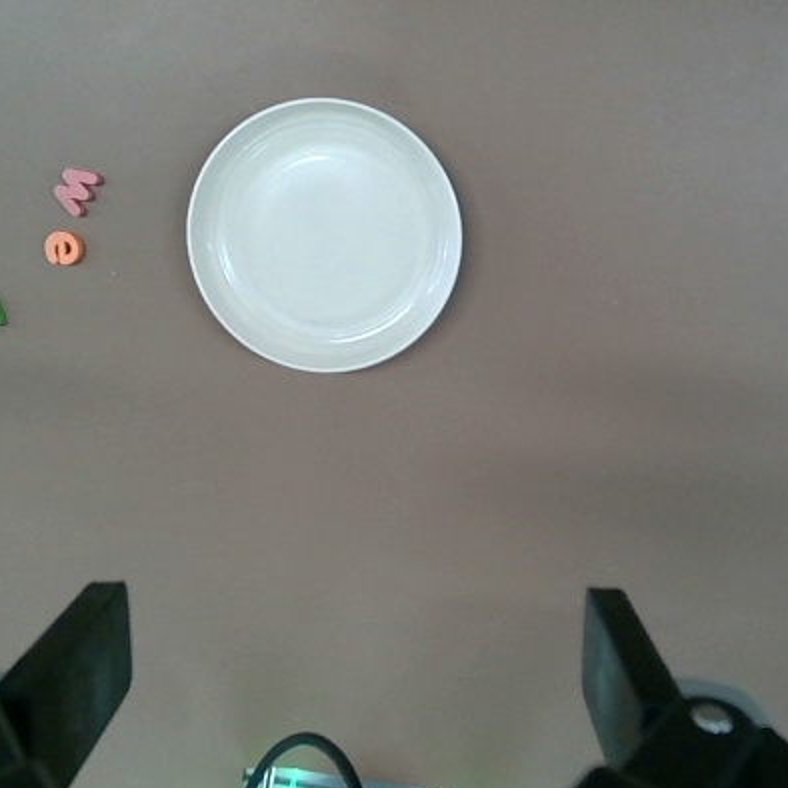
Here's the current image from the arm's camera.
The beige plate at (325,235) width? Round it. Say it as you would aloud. Twenty centimetres
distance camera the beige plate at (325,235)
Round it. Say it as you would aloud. Fifty-eight centimetres
